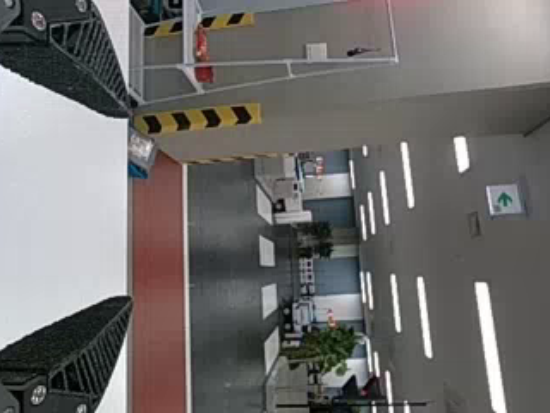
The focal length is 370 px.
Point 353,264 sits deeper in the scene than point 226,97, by 28ft.
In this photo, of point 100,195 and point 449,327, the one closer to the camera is point 100,195.
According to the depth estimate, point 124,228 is 2ft from the camera.
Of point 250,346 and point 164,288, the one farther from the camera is point 250,346.
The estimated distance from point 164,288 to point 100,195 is 8ft.
